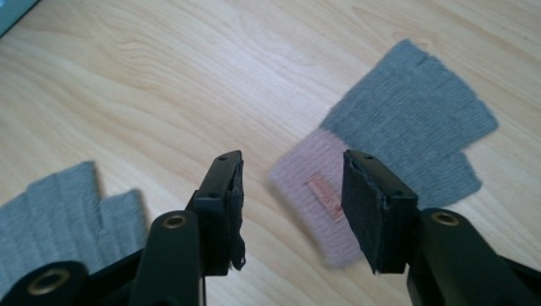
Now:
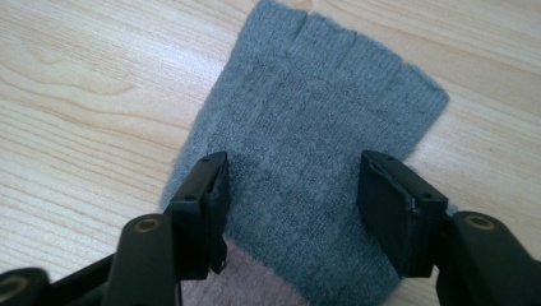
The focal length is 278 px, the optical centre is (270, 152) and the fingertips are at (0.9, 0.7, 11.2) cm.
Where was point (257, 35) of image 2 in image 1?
[397, 58]
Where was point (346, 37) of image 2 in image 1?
[447, 74]
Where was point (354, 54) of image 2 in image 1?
[449, 84]
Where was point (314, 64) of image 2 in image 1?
[425, 82]
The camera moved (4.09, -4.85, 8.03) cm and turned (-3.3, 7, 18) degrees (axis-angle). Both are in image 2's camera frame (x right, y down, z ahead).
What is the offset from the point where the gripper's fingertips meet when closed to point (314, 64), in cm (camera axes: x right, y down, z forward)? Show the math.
Match in image 1: (425, 82)
Lens distortion: small
Without the rotation = (425, 82) rotated by (3.3, -7, -18) degrees = (356, 31)
Parallax in x = 356 − 314 = 42 px
Pixels from centre = 356 − 270 = 86 px
Depth = (focal length × move right − pixels from centre × move ahead) ÷ parallax = (278 × 4.09 − 86 × 8.03) ÷ 42 = (1137.02 − 690.58) ÷ 42 = 446.44 ÷ 42 = 10.6 cm
Right of the camera = (x − centre x) × depth ÷ focal length = (314 − 270) × 10.6 ÷ 278 = 1.7 cm
Down from the camera = (y − centre y) × depth ÷ focal length = (64 − 152) × 10.6 ÷ 278 = -3.4 cm
Offset = (right, down, depth) − fingertips = (1.7, -3.4, 10.6) − (0.9, 0.7, 11.2) = (0.8, -4.1, -0.6) cm
If I closed now, would that point be between the fingertips? no
